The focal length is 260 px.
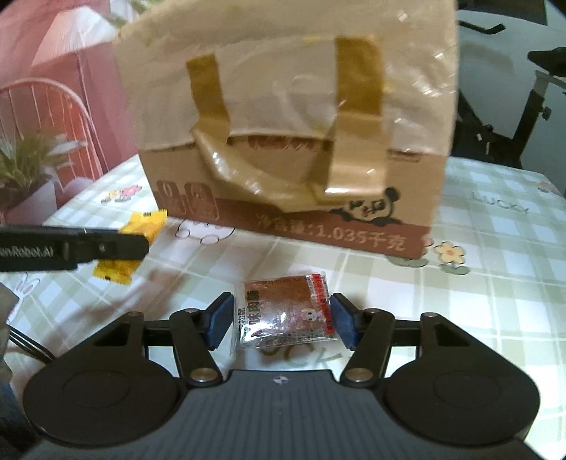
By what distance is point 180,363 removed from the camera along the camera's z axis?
0.060 meters

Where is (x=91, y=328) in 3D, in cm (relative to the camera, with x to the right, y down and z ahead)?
(-16.6, 8.3, 17.6)

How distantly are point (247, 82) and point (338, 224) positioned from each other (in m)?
0.128

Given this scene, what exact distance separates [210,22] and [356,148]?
5.19 inches

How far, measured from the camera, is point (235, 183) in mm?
135

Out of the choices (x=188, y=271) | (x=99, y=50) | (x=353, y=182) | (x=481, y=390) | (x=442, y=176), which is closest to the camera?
(x=481, y=390)

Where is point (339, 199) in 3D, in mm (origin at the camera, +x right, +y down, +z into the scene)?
(30, -17, 129)

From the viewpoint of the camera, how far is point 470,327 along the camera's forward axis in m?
0.140

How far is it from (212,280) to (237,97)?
0.474 ft

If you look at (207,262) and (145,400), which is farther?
(207,262)

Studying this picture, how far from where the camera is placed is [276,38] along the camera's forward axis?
0.131m

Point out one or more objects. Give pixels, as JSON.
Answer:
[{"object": "yellow packet", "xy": [142, 230]}, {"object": "black stand", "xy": [531, 99]}, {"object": "plant", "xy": [25, 166]}]

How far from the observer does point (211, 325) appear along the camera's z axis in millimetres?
93

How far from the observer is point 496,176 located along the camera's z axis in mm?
300

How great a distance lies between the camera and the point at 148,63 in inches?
6.68

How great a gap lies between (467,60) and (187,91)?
4.728 feet

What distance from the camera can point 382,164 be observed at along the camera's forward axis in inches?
5.03

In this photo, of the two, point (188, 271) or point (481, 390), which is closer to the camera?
point (481, 390)
